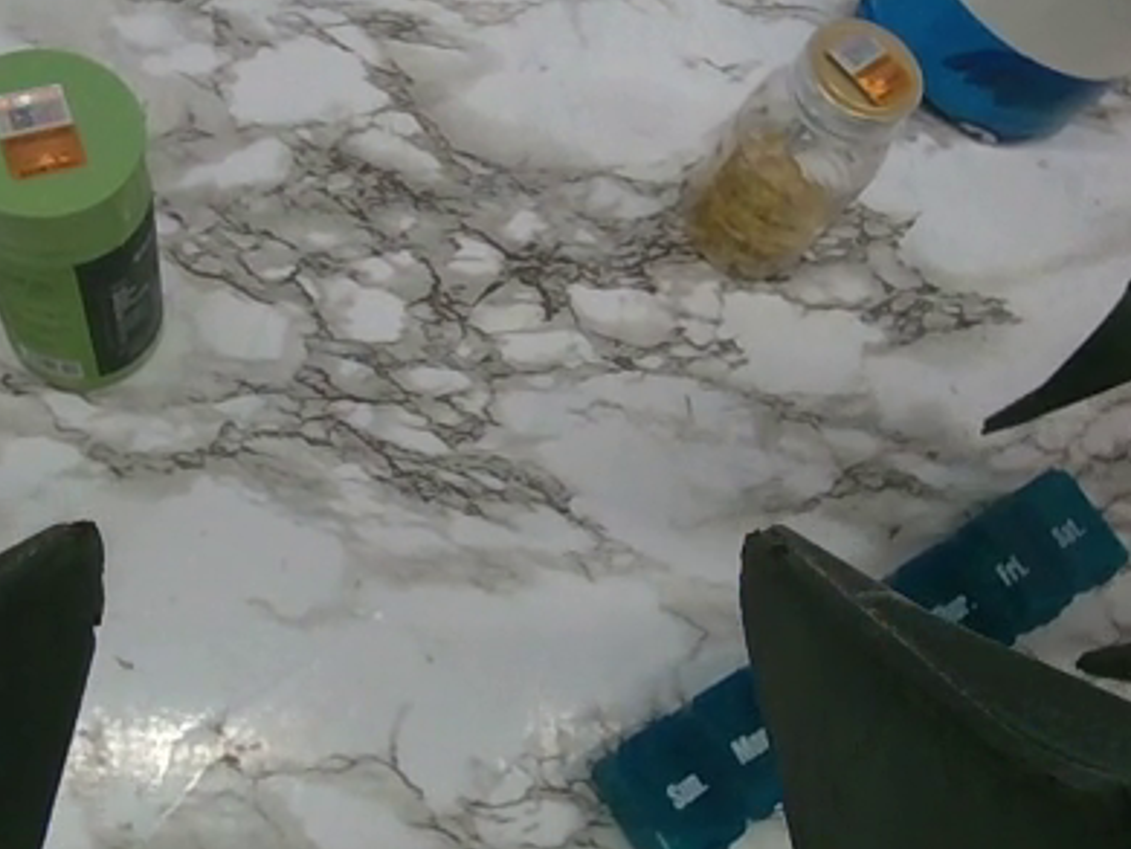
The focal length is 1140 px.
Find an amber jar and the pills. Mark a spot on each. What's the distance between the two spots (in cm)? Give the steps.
Amber jar: at (807, 134), depth ≈ 36.1 cm
Pills: at (764, 215), depth ≈ 39.4 cm
Difference across the image ≈ 2.1 cm
Depth difference = 39.4 - 36.1 = 3.3 cm
Straight-line distance = √(difference across the image² + depth difference²) = √(2.1² + 3.3²) = 3.9 cm
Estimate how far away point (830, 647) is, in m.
0.113
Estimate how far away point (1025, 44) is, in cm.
43.4
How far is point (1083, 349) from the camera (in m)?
0.320
